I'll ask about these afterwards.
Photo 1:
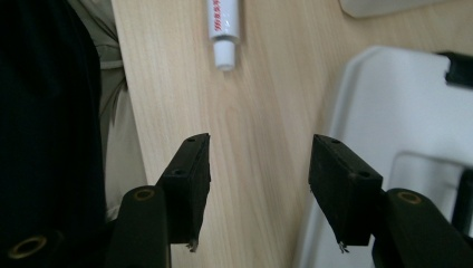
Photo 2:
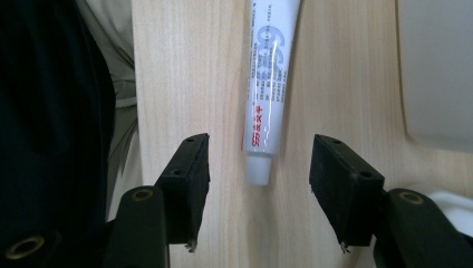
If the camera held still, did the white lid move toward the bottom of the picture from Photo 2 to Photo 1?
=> No
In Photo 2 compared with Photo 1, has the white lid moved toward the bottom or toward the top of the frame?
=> Toward the bottom
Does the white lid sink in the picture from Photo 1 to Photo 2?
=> Yes
